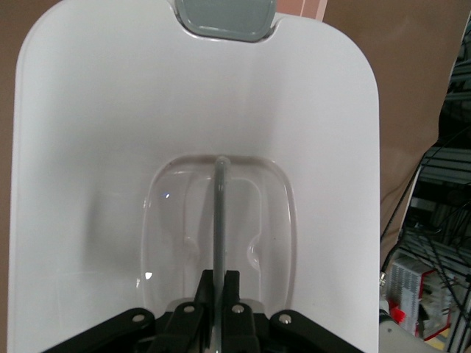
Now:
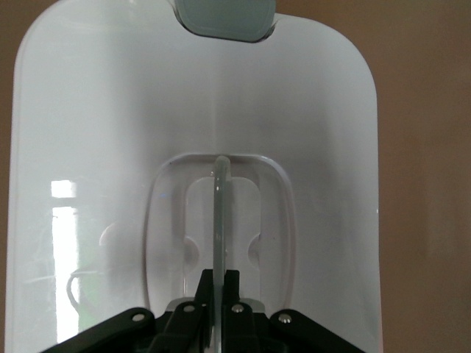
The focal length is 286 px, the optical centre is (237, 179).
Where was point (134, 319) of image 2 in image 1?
on the gripper
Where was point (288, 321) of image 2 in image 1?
on the gripper
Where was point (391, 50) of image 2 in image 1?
out of view
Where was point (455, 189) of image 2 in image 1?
hidden
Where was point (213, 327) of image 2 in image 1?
on the gripper
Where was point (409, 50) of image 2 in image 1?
out of view
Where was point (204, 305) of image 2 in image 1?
on the gripper
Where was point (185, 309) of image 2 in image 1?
on the gripper
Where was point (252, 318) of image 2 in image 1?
on the gripper
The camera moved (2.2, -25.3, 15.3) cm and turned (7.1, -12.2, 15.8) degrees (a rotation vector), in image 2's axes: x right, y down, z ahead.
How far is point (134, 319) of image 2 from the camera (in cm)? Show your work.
Same point in image 1: it moves with the camera, so can't triangulate
Estimated depth ≈ 10.8 cm
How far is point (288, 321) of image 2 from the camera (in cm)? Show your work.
Same point in image 1: it moves with the camera, so can't triangulate
Estimated depth ≈ 10.7 cm
